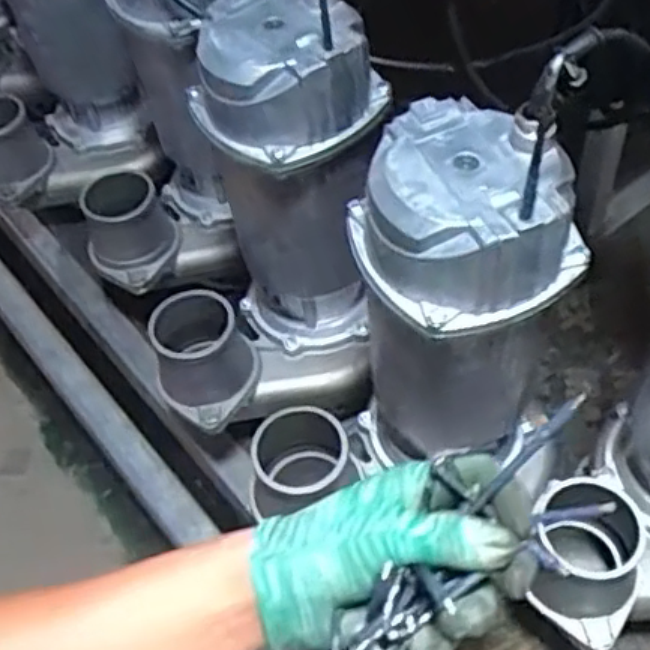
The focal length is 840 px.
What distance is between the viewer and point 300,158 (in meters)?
0.592

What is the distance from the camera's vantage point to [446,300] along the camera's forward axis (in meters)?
0.480

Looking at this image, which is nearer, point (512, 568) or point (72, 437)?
point (512, 568)

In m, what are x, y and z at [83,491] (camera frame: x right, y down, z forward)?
(-0.510, 0.351, 1.796)

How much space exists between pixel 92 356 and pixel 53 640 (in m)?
0.515

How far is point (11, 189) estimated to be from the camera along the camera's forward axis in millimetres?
928

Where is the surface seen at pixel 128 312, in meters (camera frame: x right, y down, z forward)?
(-0.219, -0.014, 0.941)

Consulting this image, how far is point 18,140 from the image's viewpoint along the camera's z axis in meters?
0.968

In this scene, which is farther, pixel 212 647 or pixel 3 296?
pixel 3 296

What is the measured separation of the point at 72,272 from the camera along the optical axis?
100.0cm

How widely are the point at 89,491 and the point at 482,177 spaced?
4.967 ft

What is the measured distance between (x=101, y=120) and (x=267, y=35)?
44.5cm

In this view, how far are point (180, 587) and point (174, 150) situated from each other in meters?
0.566

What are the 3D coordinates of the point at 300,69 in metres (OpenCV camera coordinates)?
(-0.016, -0.166, 0.545)

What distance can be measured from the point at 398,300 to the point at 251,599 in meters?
0.186

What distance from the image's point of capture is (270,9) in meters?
0.592

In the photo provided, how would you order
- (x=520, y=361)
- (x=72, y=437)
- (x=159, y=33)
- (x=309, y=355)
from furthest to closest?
(x=72, y=437), (x=309, y=355), (x=159, y=33), (x=520, y=361)

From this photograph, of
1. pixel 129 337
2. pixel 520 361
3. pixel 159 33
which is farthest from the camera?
pixel 129 337

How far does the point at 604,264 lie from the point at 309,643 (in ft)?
2.086

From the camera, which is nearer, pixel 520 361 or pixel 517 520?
pixel 517 520

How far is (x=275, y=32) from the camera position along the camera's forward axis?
0.584 meters

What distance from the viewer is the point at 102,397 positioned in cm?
88.6

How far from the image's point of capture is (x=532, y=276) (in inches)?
18.67
